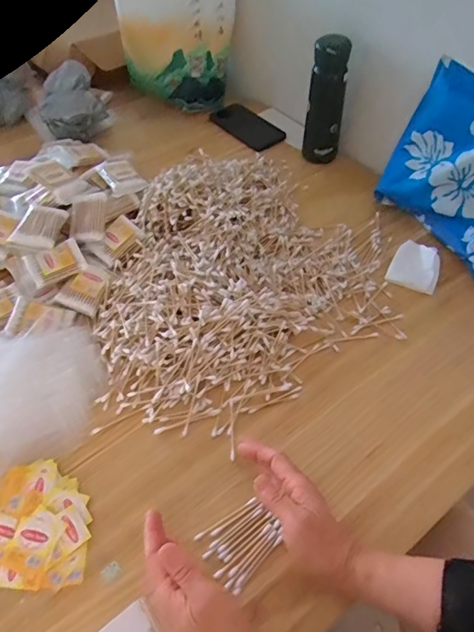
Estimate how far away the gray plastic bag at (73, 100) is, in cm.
83.0
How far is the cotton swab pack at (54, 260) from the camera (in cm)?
61.5
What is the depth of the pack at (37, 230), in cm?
63.4
